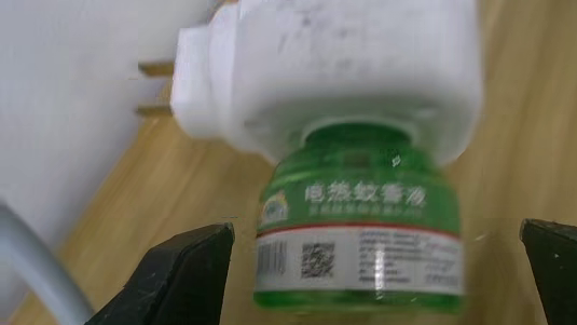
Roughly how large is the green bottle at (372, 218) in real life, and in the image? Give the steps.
Real size ≈ 4.1 cm
Endpoints: (259, 218), (458, 218)
Apparent size = 458 - 259 = 199 px
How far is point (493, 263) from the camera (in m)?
0.110
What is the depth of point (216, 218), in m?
0.134
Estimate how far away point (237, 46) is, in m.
0.083
